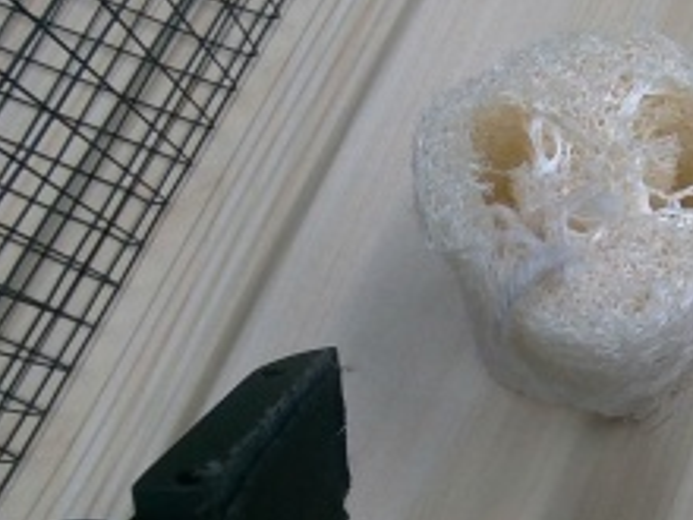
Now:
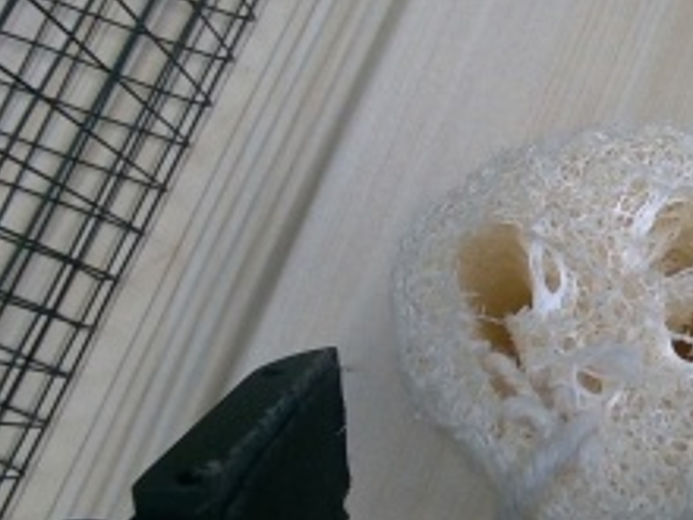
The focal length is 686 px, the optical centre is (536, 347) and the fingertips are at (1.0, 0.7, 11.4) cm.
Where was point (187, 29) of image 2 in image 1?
[218, 26]
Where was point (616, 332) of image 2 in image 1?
[601, 185]
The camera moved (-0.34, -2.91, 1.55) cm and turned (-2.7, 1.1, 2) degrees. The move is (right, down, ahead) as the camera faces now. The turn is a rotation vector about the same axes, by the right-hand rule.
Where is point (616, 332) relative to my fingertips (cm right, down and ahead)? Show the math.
In image 1: (601, 185)
Lens distortion: small
Corrected for the turn = (601, 185) rotated by (2.7, -1.1, -2) degrees = (582, 149)
Disparity in y = 149 - 332 = -183 px
Pixels from centre = 149 - 347 = -198 px
Depth = (focal length × move down - pixels from centre × move ahead) / disparity = (686 × (-2.91) - (-198) × 1.55) / (-183) = (-1996.26 - (-306.9)) / (-183) = -1689.36 / (-183) = 9.2 cm
Right of the camera = (x - centre x) × depth / focal length = (616 - 536) × 9.2 / 686 = 1.1 cm
Down from the camera = (y - centre y) × depth / focal length = (332 - 347) × 9.2 / 686 = -0.2 cm
From the fingertips = (right, down, depth) - fingertips = (1.1, -0.2, 9.2) - (1.0, 0.7, 11.4) = (0.1, -0.9, -2.2) cm
Between the fingers? maybe
